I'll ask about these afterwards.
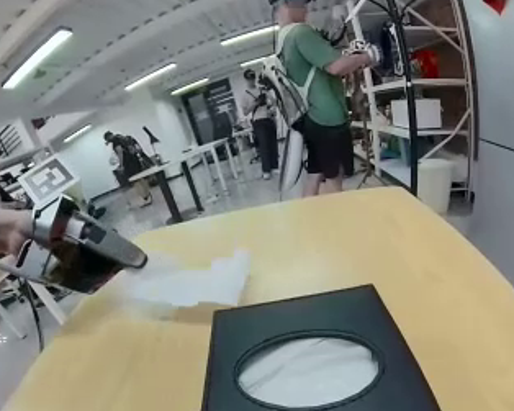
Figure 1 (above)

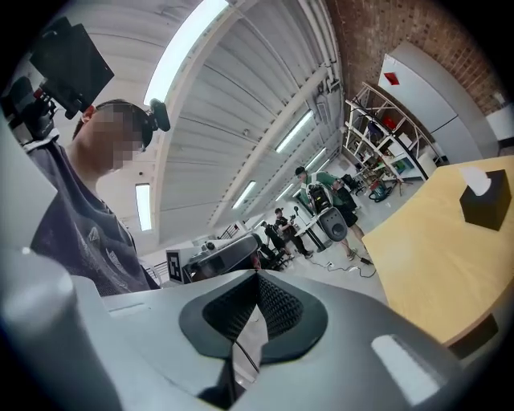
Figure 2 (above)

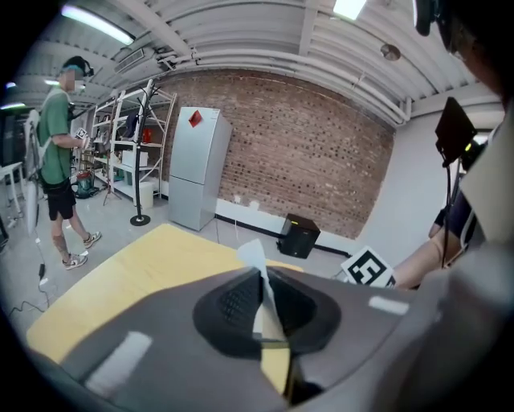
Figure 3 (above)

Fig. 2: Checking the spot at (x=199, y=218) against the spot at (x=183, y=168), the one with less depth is the spot at (x=183, y=168).
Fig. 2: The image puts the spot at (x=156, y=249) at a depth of 302.3 centimetres.
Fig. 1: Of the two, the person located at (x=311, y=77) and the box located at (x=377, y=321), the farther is the person.
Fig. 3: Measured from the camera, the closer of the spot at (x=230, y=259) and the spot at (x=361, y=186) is the spot at (x=230, y=259).
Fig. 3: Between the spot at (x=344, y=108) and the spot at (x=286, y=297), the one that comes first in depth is the spot at (x=286, y=297).
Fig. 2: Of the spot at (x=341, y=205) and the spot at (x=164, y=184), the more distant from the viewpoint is the spot at (x=164, y=184).
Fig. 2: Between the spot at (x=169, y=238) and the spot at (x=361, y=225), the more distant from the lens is the spot at (x=169, y=238).
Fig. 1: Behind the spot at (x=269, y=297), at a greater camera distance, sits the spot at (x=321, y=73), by 118.9 centimetres.
